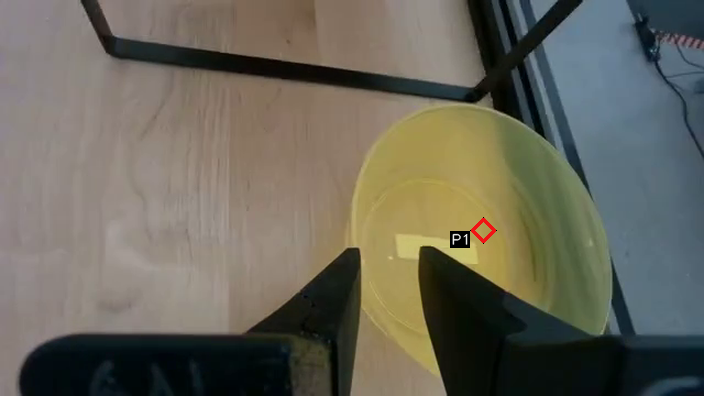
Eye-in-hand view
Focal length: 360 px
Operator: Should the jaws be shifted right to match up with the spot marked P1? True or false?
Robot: true
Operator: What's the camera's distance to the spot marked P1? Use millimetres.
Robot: 182 mm
